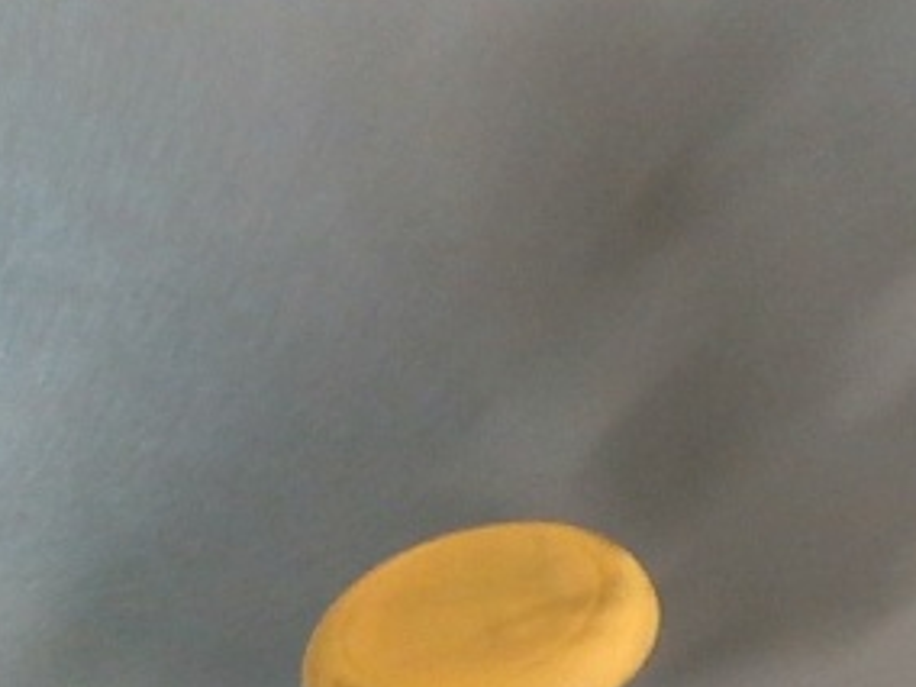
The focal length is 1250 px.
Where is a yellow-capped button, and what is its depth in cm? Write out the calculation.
Pixel: (482, 643)
Endpoints: (308, 648), (649, 648)
Apparent size = 649 - 308 = 341 px
True size ≈ 3.7 cm
Distance from the camera = focal length · true size / apparent size = 1250 · 3.7 / 341 = 13.6 cm
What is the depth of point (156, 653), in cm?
21.3
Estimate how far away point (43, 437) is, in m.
0.190
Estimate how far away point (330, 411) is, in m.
0.190
